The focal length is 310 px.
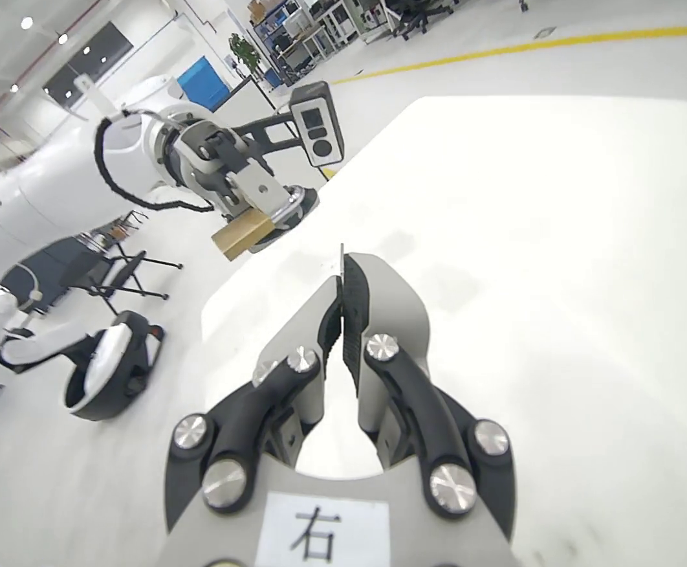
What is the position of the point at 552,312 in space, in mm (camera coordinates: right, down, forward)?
(154, 21, 228)

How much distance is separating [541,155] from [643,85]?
170.5 centimetres

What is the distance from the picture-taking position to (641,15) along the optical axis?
158.3 centimetres

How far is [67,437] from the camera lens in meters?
2.407

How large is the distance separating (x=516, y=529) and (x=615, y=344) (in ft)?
0.416

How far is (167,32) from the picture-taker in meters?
4.939

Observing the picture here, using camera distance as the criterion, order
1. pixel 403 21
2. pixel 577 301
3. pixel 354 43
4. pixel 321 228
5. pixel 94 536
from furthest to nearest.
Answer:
pixel 354 43 → pixel 403 21 → pixel 94 536 → pixel 321 228 → pixel 577 301

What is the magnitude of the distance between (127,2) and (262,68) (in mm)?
2544

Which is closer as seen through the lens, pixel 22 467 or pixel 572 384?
pixel 572 384

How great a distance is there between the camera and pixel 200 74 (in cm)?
208.4

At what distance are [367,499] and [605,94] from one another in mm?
2066

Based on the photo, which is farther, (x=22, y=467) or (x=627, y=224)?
(x=22, y=467)

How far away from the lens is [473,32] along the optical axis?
2895mm

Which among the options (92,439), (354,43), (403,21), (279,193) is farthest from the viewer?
(354,43)

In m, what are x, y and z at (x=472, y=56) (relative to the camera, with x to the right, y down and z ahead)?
(1.119, -1.940, 2.536)

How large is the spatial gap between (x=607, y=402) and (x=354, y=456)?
0.575ft

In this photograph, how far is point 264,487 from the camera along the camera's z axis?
0.203 feet

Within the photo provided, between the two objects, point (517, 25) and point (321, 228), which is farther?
point (517, 25)

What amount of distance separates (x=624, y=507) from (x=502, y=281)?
16.4 centimetres

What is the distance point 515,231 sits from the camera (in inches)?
11.31

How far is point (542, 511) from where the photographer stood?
168mm

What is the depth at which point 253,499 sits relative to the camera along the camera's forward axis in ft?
0.196

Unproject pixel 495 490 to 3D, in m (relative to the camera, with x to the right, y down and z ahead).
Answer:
(0.031, 0.042, 0.063)
